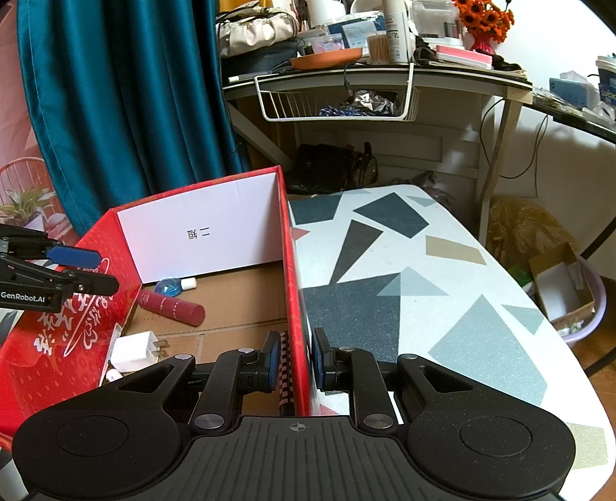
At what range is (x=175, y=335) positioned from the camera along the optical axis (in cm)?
29.4

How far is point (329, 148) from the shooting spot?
964 millimetres

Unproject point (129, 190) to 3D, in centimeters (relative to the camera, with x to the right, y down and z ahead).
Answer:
(-36.2, -16.9, 52.3)

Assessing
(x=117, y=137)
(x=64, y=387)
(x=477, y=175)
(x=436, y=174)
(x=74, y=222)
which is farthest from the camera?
(x=436, y=174)

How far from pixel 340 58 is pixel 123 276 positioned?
0.54 meters

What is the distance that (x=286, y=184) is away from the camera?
0.93m

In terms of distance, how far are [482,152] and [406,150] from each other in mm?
302

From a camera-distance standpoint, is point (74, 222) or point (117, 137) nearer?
point (117, 137)

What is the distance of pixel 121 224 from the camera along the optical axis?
32.1 cm

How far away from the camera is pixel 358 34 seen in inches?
23.25

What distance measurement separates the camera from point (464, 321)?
261 mm

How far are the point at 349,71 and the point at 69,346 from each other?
632mm

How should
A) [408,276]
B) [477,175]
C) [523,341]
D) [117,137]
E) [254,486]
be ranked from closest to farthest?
[254,486] < [523,341] < [408,276] < [117,137] < [477,175]

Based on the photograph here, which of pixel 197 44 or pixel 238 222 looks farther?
pixel 197 44

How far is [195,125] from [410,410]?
0.67 meters

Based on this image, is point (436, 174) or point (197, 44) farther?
point (436, 174)

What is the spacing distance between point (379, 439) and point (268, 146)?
0.99 meters

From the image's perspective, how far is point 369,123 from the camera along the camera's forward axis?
995mm

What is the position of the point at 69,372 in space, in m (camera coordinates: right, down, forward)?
(-0.208, 0.094, 0.187)

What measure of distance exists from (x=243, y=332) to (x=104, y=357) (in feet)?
0.53

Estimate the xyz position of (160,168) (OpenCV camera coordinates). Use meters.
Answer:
(-0.292, -0.213, 0.536)

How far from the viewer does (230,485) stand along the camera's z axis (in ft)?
0.13

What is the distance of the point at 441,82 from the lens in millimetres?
387
